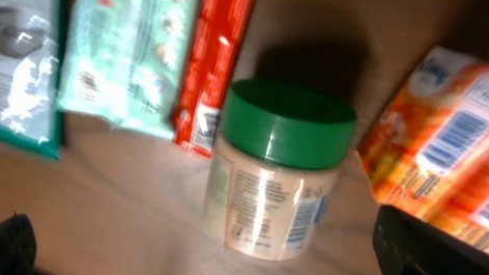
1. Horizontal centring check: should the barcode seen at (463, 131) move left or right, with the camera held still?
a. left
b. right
a.
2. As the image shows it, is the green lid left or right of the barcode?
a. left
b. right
a.
